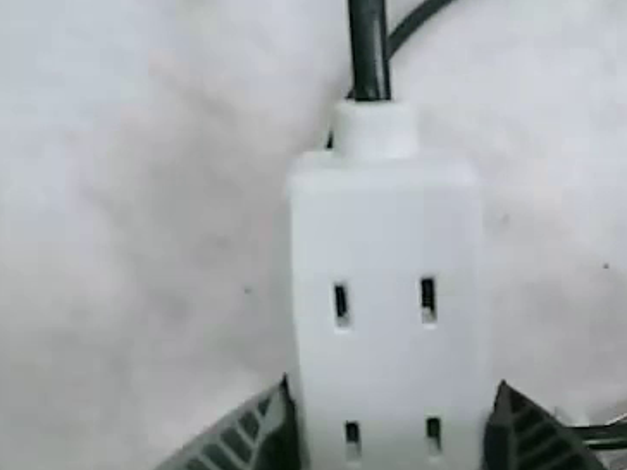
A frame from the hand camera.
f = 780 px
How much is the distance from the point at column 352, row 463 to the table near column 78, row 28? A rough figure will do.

11 centimeters.

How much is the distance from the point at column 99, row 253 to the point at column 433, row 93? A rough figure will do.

8 centimeters.

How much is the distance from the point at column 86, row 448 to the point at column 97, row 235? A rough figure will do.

5 centimeters.

